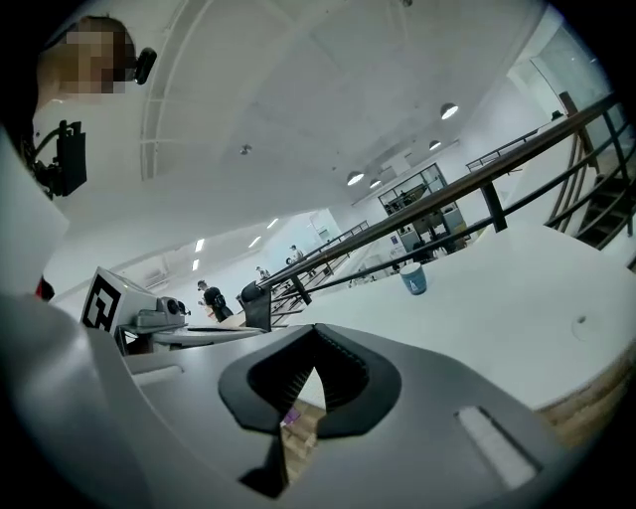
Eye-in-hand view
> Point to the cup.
(413, 281)
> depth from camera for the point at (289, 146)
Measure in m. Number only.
3.0
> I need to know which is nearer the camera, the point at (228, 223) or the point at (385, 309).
point at (385, 309)
